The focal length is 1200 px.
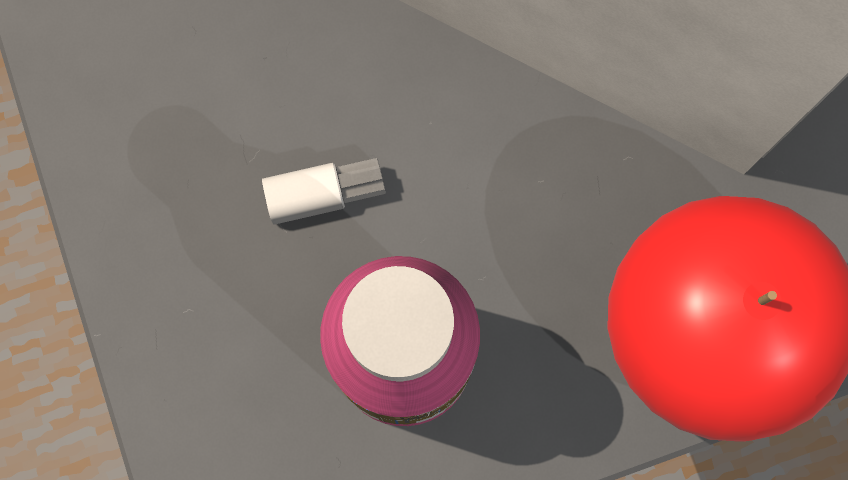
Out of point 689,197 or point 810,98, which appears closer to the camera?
point 810,98

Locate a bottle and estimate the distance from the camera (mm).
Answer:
[400,339], 320 mm

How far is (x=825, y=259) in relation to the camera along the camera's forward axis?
35.5cm

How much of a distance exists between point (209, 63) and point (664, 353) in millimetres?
196

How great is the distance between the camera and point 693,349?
349mm

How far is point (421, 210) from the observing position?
0.424 meters

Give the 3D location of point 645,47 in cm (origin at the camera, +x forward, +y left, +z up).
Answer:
(37.1, -6.9, 6.0)

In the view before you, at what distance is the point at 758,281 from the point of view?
1.137ft

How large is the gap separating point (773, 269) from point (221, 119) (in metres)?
0.200

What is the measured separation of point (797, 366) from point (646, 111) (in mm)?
113

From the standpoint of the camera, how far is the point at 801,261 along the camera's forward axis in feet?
1.151

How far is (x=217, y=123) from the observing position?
43.1cm

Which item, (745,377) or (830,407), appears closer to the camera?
(745,377)

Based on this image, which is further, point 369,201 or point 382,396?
point 369,201

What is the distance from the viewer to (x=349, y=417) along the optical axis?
0.410m

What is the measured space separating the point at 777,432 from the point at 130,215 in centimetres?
23.0

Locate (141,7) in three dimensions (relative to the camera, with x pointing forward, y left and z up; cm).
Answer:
(44.0, 10.4, 8.5)

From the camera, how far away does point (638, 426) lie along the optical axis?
0.409 meters
